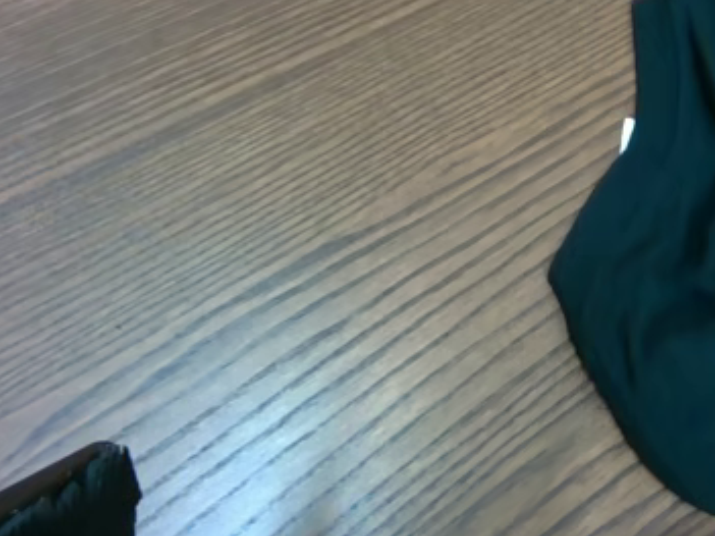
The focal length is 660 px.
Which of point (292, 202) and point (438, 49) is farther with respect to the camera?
point (438, 49)

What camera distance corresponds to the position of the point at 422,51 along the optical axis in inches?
12.60

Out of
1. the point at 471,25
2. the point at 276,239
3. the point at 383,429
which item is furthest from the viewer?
the point at 471,25

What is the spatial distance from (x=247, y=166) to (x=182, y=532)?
0.483 feet

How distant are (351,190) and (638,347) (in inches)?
5.37

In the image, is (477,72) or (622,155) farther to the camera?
(477,72)

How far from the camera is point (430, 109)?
1.010ft

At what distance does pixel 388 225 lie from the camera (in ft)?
0.94

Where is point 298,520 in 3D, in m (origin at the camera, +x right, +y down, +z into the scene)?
(-0.020, 0.089, 0.243)

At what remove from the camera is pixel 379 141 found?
0.30m

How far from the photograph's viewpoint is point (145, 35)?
321 millimetres

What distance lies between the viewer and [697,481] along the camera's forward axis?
0.23 meters

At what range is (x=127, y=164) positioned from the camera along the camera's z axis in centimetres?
29.6

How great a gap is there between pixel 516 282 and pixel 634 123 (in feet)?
0.34

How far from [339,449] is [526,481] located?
0.07 m

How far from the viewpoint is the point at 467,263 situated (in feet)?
0.91

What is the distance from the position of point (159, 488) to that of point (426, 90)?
0.663 ft

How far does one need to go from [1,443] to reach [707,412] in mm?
257

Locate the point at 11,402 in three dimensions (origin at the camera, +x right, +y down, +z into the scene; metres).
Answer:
(-0.124, 0.048, 0.259)

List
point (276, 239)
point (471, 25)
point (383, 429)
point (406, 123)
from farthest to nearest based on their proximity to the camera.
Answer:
point (471, 25) > point (406, 123) > point (276, 239) > point (383, 429)

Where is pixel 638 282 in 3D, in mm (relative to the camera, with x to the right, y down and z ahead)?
(118, 6, 264)

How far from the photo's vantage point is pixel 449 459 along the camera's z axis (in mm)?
249

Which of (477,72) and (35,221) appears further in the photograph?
(477,72)
